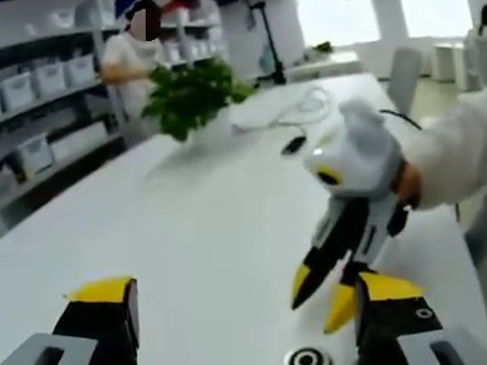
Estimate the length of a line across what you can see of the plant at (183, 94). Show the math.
Real size ≈ 28.1 cm
Opposite edges: (151, 117), (226, 66)
Apparent size = √((226 − 151)² + (117 − 66)²) = 91 px
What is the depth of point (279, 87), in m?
1.829
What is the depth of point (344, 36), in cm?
446.9
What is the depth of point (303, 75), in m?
3.440
